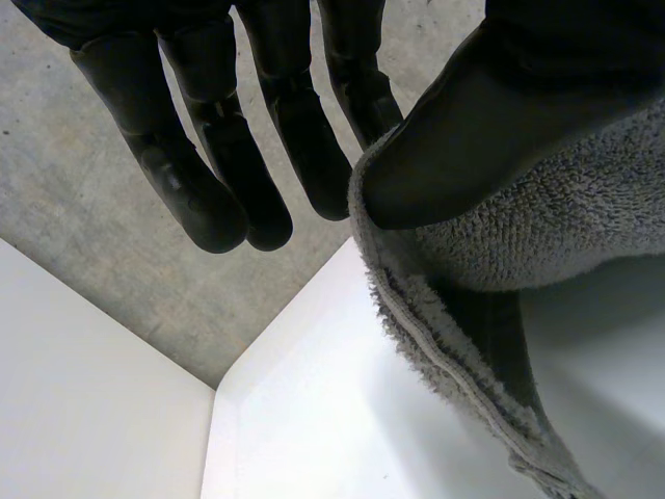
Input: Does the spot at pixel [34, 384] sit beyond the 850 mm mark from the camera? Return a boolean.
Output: false
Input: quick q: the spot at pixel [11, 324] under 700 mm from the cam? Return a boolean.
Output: true
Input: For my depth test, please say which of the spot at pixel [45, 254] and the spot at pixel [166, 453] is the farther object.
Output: the spot at pixel [45, 254]
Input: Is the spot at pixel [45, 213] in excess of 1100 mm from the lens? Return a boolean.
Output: false
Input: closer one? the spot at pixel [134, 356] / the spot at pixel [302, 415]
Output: the spot at pixel [302, 415]
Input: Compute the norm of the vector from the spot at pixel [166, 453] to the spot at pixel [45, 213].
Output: 388 mm
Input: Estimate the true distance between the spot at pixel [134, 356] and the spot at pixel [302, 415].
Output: 332 mm
